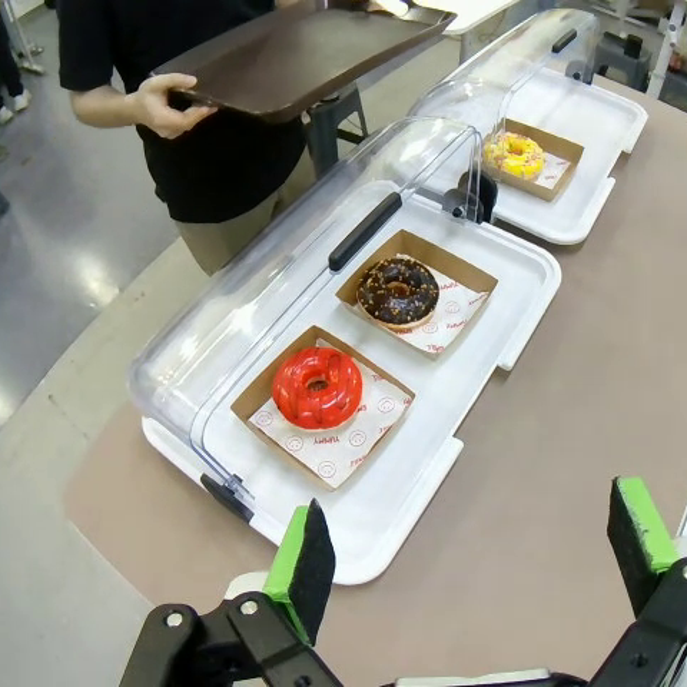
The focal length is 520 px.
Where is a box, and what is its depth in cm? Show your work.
Pixel: (432, 337)
Edges: (365, 261), (469, 321)
Span in pixels = sqrt((469 - 365)**2 + (321 - 261)**2) = 120 px
True span ~ 14.2 cm
Depth = focal length * true span / span in pixels = 520 * 14.2 / 120 = 61.5 cm
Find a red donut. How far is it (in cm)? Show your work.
Pixel: (318, 382)
Edges: (272, 388), (361, 388)
Span in pixels = 361 - 272 = 89 px
True span ~ 9.0 cm
Depth = focal length * true span / span in pixels = 520 * 9.0 / 89 = 52.6 cm
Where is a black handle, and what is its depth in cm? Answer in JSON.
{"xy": [391, 203], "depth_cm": 42.0}
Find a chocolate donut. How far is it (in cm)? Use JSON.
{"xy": [398, 289], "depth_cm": 58.6}
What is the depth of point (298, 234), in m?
0.42
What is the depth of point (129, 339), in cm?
160.3
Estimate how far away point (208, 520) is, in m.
0.47
